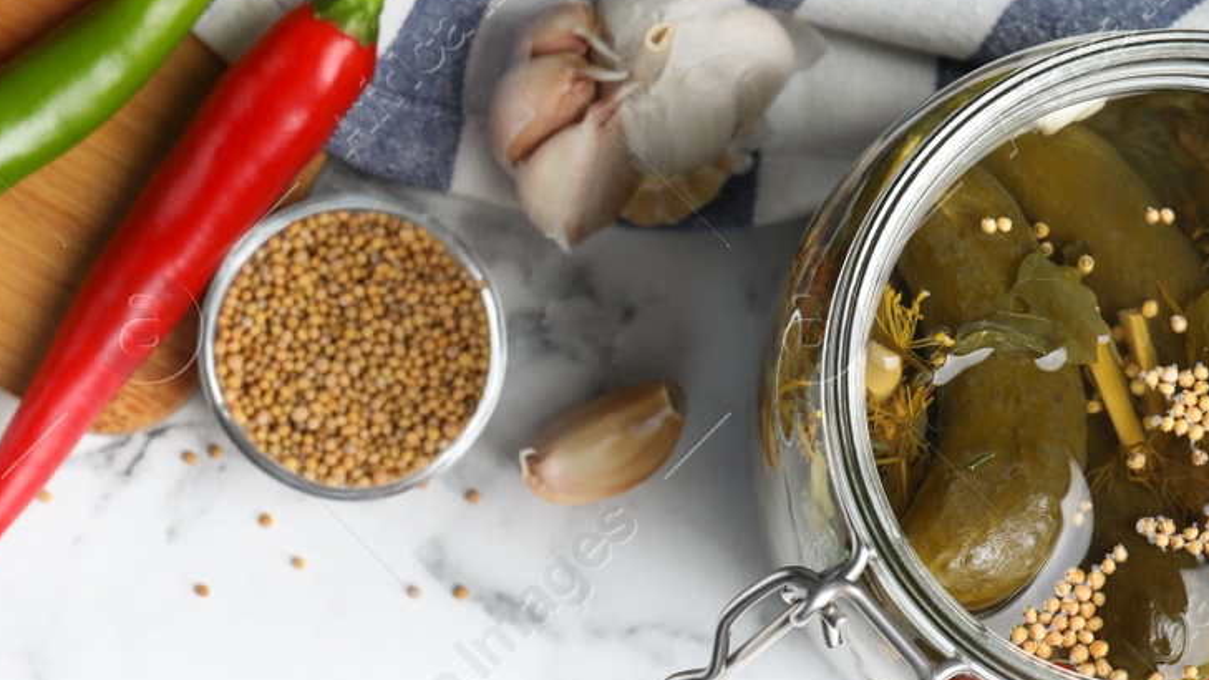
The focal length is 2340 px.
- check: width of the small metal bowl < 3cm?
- no
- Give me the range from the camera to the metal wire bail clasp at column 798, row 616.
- About 33cm.
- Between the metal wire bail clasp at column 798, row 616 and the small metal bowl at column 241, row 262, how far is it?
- Best guess: 12cm.
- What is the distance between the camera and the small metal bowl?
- 40cm from the camera.
